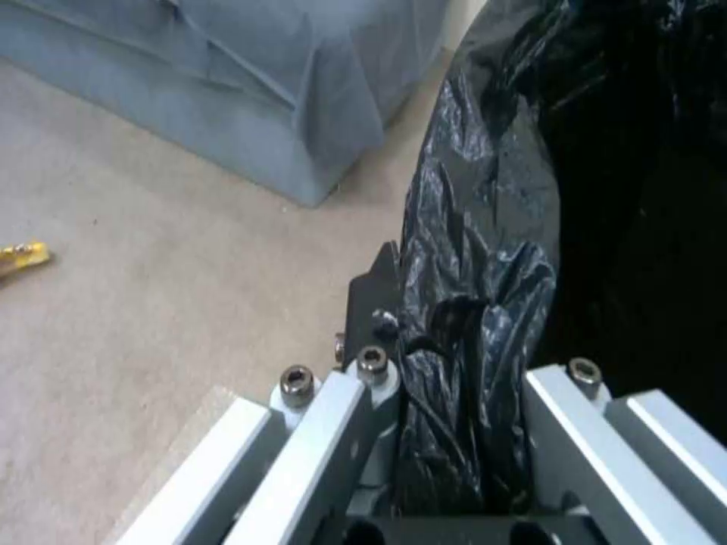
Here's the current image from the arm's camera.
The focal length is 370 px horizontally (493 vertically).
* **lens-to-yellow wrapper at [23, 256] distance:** 65.7 cm
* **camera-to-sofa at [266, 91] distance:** 65.5 cm
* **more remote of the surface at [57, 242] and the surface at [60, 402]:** the surface at [57, 242]
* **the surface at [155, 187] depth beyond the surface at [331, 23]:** 22.6 cm
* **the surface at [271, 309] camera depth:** 63.8 cm
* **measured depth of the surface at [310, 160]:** 70.6 cm
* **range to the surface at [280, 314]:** 63.3 cm
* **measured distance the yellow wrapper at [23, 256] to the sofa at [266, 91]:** 48.4 cm
